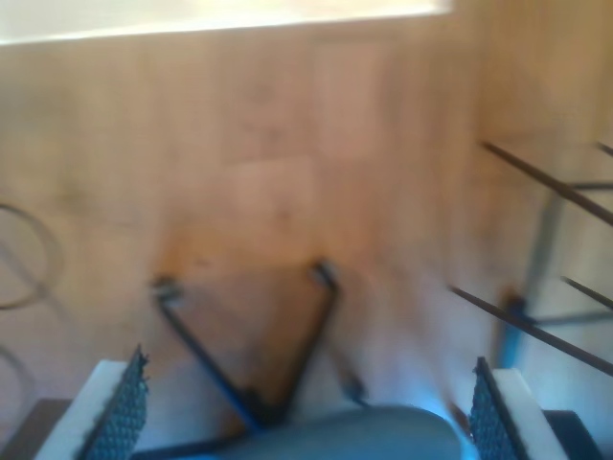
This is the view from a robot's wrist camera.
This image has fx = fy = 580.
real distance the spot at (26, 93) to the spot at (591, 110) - 371 mm
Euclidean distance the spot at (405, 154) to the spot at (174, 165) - 153 mm
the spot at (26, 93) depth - 313 mm
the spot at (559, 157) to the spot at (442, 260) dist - 114 mm
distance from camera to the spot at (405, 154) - 396 mm
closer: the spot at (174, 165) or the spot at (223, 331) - the spot at (174, 165)
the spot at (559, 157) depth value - 433 mm
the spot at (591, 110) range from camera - 425 mm
